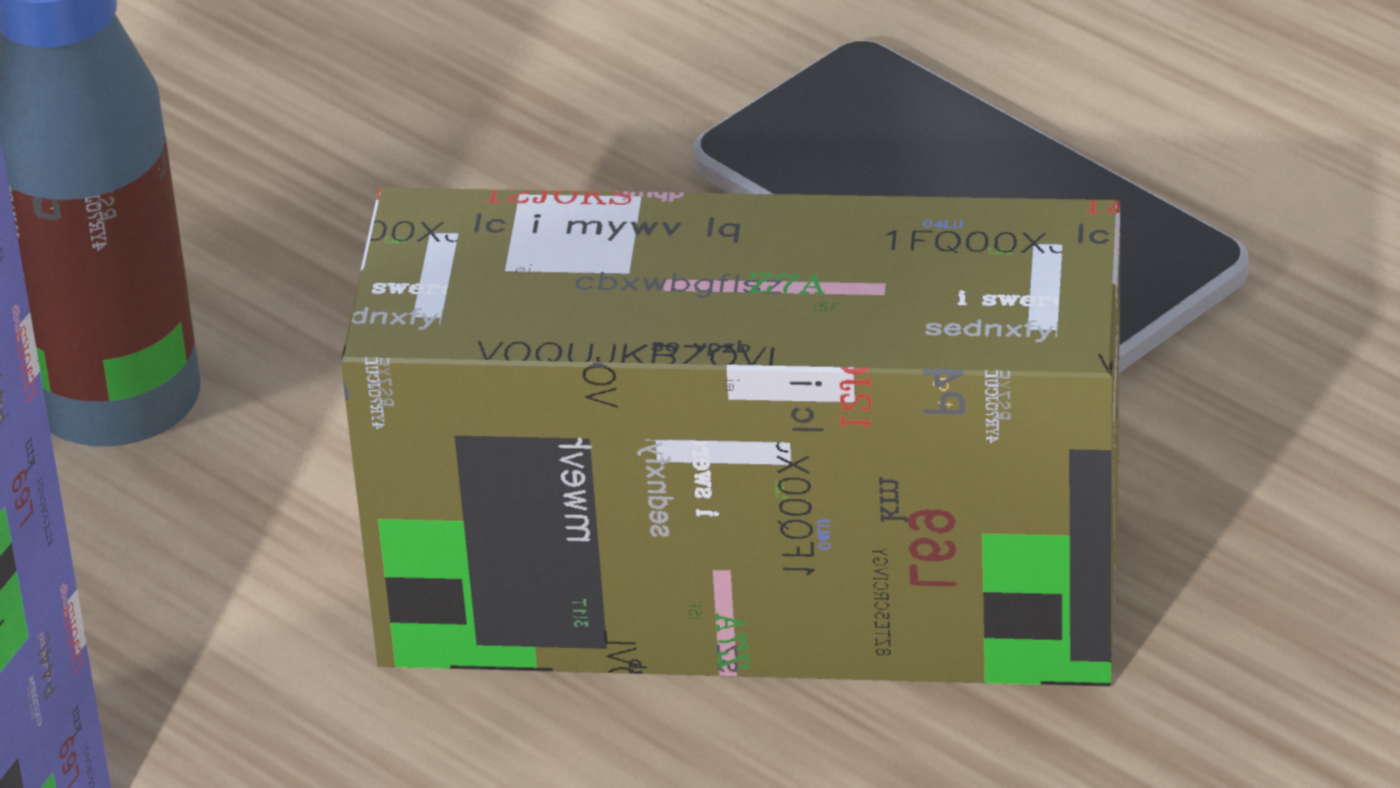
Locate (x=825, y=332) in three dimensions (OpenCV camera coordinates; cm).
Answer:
(2.9, -1.4, 118.3)

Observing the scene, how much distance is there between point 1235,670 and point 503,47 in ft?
1.039

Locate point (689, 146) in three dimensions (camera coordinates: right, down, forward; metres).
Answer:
(-0.003, -0.067, 1.398)

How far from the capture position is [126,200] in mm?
1269

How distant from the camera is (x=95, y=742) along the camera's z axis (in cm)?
119.5

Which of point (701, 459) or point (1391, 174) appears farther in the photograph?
point (1391, 174)

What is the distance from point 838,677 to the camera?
4.052 feet

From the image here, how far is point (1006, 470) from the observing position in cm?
118.8

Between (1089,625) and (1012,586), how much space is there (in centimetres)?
2.1

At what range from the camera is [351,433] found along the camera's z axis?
119.9 centimetres

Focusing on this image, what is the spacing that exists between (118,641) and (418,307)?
0.415 ft

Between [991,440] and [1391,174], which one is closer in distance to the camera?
[991,440]

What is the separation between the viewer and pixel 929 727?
1.223m

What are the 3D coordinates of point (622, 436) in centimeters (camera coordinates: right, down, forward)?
(-1.8, 1.0, 119.2)

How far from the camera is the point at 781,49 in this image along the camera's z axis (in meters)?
1.429

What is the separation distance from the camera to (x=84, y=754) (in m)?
1.191

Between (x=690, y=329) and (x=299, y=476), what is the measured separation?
0.512ft

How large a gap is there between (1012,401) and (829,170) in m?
0.211

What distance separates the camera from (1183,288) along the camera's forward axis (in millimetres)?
1329
